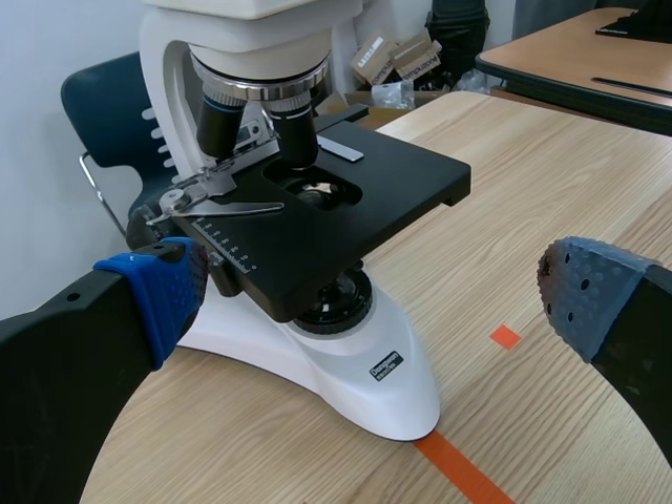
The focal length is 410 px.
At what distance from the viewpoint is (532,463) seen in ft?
0.901

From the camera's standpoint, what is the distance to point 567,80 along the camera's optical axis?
69.7cm

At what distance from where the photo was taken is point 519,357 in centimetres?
33.5

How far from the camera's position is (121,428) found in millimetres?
337

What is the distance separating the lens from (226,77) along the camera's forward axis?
0.186m

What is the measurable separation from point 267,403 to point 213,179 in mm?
188

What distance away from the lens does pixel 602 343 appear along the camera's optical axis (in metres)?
0.088

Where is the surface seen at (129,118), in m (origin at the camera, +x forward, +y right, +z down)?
(1.035, -0.530, -0.358)

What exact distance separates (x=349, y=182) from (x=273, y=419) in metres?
0.201

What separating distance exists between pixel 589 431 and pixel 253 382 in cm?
25.8

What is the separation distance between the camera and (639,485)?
257 millimetres

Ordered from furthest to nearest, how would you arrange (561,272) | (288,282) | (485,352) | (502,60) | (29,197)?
(29,197) → (502,60) → (485,352) → (288,282) → (561,272)

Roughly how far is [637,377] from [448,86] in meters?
2.248

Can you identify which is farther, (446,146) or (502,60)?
(502,60)

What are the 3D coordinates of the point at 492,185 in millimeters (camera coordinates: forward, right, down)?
(515, 192, -93)

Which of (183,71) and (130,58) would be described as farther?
(130,58)

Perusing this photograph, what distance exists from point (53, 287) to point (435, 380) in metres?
1.157

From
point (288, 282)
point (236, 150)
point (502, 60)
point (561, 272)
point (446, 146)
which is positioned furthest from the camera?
point (502, 60)

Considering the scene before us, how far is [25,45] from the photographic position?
928 mm

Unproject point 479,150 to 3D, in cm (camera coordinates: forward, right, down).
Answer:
(58.2, 19.8, -15.4)

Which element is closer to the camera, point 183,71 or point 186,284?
point 186,284

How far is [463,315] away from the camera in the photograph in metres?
0.374

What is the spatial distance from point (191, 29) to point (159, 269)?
13.3 cm
